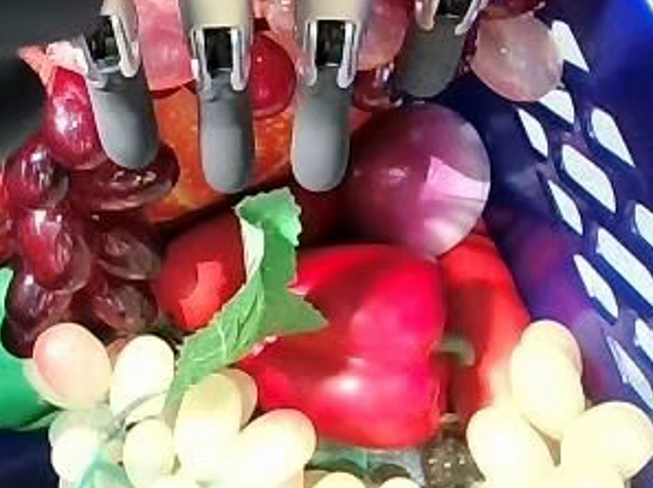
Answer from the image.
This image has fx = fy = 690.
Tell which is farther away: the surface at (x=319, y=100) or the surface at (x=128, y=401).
the surface at (x=128, y=401)
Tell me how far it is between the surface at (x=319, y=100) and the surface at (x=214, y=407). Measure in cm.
10.2 cm
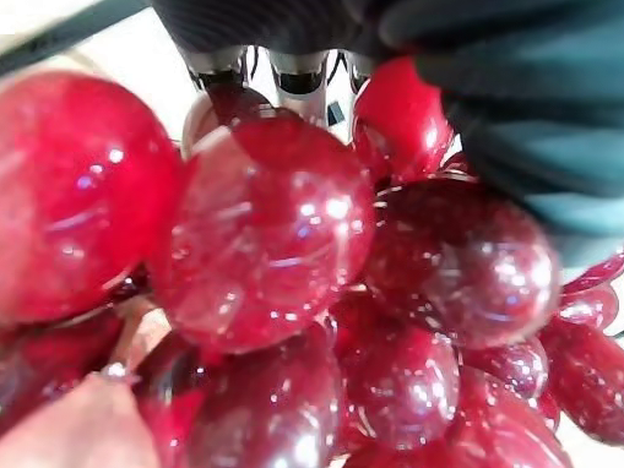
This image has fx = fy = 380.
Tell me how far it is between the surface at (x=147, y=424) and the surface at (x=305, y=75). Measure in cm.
8.6 cm
